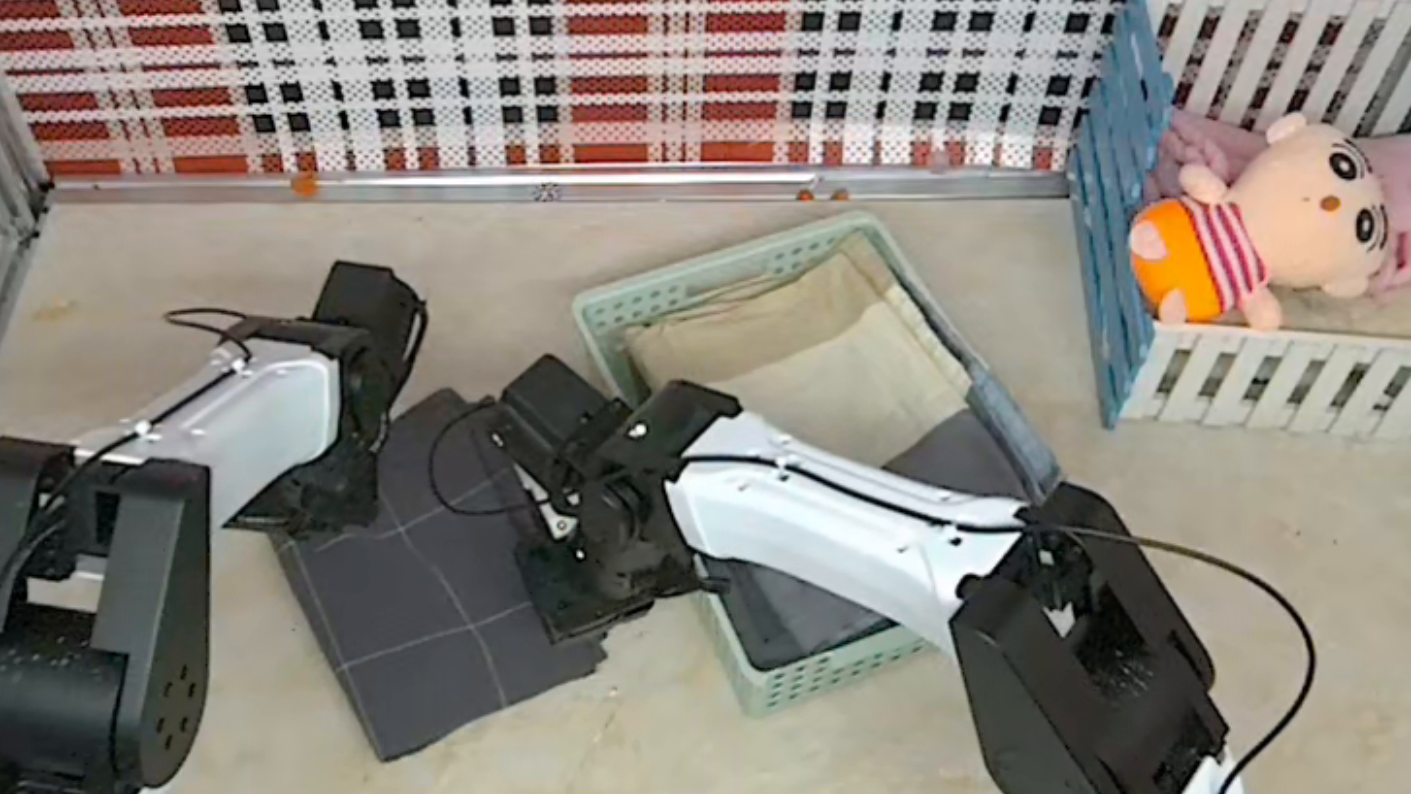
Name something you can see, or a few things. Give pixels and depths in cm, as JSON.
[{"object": "pink plush doll", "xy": [1256, 214], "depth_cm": 98.6}]
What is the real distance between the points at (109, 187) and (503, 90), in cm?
37.9
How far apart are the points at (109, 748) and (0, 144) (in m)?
0.806
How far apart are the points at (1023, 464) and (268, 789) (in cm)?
53.7
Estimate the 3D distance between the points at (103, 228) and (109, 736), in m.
0.794
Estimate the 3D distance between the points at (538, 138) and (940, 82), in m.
0.357
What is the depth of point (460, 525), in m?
1.000
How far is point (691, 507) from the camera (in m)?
0.700
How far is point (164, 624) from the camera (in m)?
0.536
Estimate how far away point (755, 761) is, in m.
0.909
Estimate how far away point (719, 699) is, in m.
0.935
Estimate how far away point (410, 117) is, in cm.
125.5
